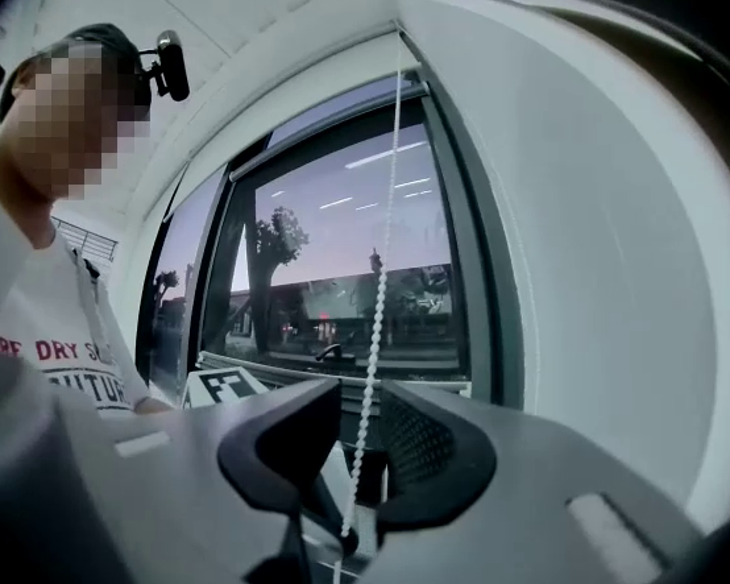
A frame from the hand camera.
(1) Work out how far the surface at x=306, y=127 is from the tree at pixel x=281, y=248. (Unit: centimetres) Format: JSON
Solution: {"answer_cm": 42.0}
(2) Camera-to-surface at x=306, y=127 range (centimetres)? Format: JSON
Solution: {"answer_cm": 52.2}
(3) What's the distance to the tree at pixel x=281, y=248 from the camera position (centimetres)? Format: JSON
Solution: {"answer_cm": 53.8}
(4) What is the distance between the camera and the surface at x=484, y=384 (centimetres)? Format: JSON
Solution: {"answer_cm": 26.2}
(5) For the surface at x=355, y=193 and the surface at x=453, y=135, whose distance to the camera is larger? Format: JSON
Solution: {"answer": "surface at x=355, y=193"}
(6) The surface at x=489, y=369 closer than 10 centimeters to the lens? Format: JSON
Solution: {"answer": false}
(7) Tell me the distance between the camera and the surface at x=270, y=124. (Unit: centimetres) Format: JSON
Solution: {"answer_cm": 59.8}
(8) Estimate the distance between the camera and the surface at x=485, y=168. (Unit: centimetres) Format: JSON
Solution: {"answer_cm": 28.1}
